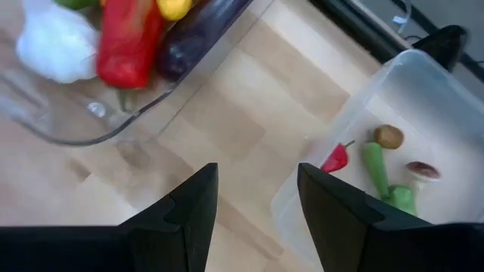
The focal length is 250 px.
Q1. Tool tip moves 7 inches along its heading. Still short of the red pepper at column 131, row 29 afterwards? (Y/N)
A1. N

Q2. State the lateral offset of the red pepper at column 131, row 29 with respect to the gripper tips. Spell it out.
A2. four inches left

